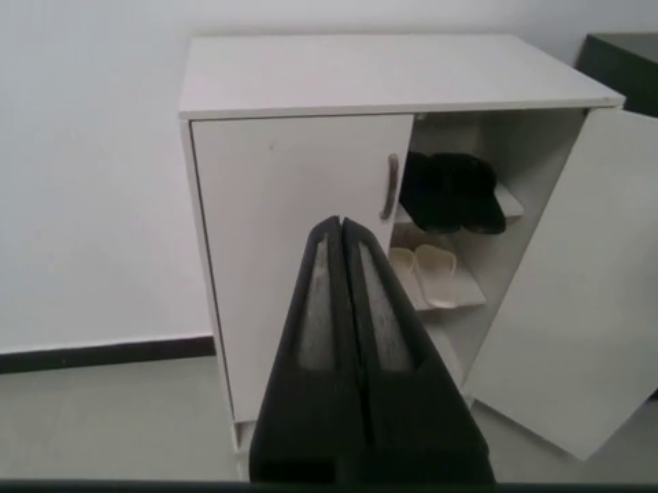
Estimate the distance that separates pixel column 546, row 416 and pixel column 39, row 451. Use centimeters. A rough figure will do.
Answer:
Approximately 108cm.
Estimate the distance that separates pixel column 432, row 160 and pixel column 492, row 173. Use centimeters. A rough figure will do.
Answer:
Approximately 10cm.
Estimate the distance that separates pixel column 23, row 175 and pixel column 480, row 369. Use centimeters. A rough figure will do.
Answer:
Approximately 94cm.
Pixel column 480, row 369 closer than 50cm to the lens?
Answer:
No.
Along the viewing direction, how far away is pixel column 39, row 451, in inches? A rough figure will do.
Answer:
Approximately 38in.
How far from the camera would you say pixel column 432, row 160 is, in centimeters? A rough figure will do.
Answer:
Approximately 81cm.
